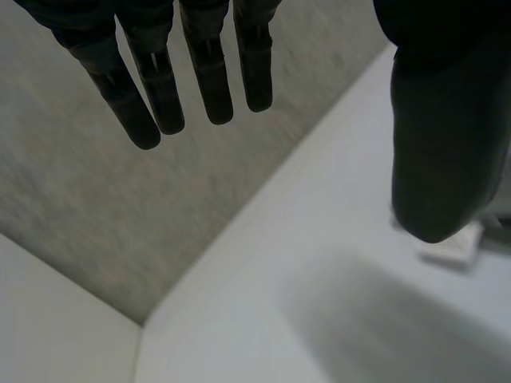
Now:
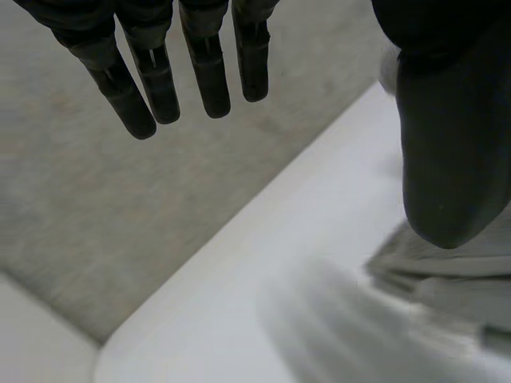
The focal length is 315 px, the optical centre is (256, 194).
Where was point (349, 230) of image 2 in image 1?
[368, 193]
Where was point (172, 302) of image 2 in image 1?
[204, 279]
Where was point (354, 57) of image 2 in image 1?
[360, 27]
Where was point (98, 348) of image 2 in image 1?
[140, 327]
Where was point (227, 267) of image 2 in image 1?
[254, 241]
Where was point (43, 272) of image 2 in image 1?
[83, 260]
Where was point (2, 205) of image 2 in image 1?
[40, 201]
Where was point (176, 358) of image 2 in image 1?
[215, 325]
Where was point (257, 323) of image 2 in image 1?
[288, 285]
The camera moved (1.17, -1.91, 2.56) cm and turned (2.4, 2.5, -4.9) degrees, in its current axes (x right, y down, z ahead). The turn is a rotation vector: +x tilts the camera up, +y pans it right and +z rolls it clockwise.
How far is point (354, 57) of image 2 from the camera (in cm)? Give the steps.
Match in image 1: (360, 27)
Lens distortion: small
With the camera's turn undone = (360, 27) rotated by (-2.4, -2.5, 4.9) degrees = (356, 54)
Disparity in y = 54 - 57 = -3 px, too small to triangulate
Depth ≈ 75.6 cm
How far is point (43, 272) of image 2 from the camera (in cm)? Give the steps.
Match in image 1: (83, 260)
Lens distortion: small
With the camera's turn undone = (83, 260) rotated by (-2.4, -2.5, 4.9) degrees = (57, 260)
Disparity in x = 57 - 43 = 14 px
Pixels from centre = 57 - 256 = -199 px
Depth = (focal length * move right - pixels from centre * move ahead) / disparity = (315 * 1.17 - (-199) * 2.56) / 14 = (368.55 - (-509.44)) / 14 = 877.99 / 14 = 62.7 cm
